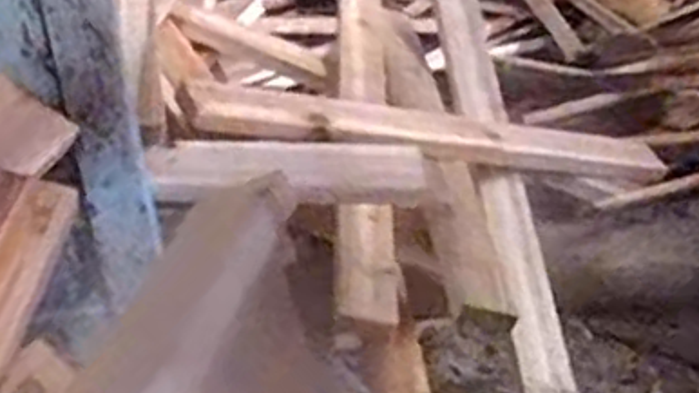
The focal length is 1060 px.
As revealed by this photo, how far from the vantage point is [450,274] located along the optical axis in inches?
29.20

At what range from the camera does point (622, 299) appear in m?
0.903

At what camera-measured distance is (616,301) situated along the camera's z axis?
904 millimetres

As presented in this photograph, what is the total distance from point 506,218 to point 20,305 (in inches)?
18.71

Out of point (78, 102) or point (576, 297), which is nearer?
point (78, 102)

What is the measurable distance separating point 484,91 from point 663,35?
364 millimetres

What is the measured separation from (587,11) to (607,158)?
0.517 m

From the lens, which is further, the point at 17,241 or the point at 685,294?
the point at 685,294

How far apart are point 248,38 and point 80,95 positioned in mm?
425

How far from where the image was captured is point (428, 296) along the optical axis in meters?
0.957

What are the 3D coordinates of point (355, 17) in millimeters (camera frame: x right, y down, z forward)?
(6, -178, 1049)

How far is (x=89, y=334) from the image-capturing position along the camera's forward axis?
69.8 cm

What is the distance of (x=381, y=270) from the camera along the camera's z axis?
743mm

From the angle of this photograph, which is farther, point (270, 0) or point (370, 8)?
point (270, 0)

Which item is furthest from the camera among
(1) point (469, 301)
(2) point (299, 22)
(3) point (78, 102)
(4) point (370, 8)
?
(2) point (299, 22)

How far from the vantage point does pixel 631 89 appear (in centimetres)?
114.6

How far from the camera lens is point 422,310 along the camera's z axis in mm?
947

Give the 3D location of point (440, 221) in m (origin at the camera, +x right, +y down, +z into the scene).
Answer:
(0.067, 0.019, 0.776)

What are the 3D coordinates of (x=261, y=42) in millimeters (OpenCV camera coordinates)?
(-88, -154, 1057)

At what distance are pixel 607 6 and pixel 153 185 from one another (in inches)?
35.51

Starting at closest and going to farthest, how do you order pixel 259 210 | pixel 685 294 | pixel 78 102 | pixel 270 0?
pixel 259 210, pixel 78 102, pixel 685 294, pixel 270 0

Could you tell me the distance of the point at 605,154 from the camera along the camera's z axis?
3.119 ft
